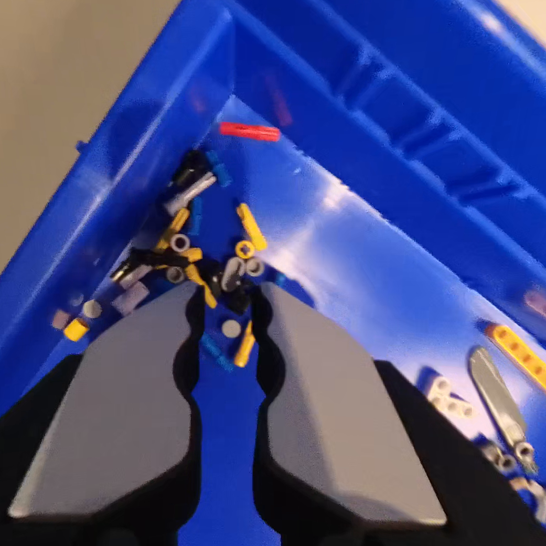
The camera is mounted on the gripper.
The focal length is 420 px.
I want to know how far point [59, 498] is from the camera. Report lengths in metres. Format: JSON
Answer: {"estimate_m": 0.059}
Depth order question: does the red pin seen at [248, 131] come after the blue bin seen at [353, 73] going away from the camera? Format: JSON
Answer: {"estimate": true}
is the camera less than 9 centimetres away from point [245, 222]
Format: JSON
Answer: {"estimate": false}
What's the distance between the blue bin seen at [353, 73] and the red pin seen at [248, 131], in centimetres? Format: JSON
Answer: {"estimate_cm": 6.7}
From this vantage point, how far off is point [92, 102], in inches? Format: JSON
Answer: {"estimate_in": 7.0}
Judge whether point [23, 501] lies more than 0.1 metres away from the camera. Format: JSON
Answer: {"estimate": false}
